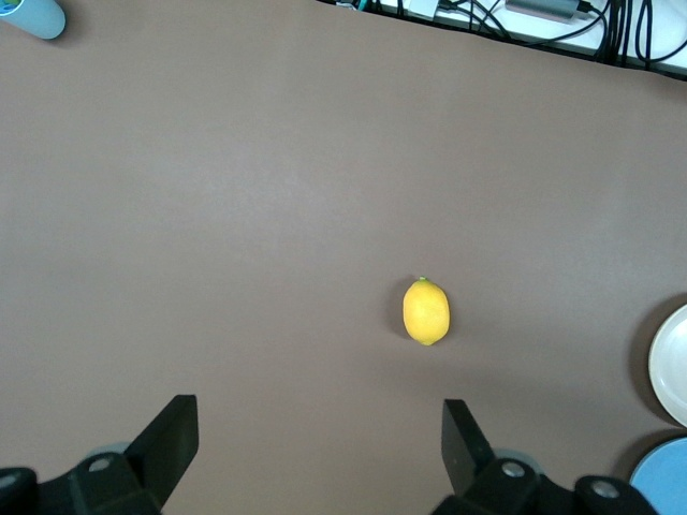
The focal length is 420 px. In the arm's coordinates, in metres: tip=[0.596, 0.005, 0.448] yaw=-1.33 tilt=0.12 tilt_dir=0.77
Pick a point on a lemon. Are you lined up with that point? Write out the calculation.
Lemon: at (425, 303)
Spot straight below the gripper: (359, 307)
Error right in the image ≈ 0.090 m
Error up in the image ≈ 0.011 m
Image right, in the arm's axes = (cos(yaw), sin(yaw)) = (cos(-1.33), sin(-1.33)) = (0.238, -0.971)
Image up, in the arm's axes = (-sin(yaw), cos(yaw)) = (0.971, 0.238)
Move = error right × image right + error up × image up = 0.090 × (0.238, -0.971) + 0.011 × (0.971, 0.238) = (0.032, -0.085) m
New position = tip + move = (0.596, 0.005) + (0.032, -0.085) = (0.628, -0.080) m
Length of the move = √(0.032² + (-0.085)²) = 0.091 m
Lined up (within 0.02 m)? 0.091 ≥ 0.02, so no
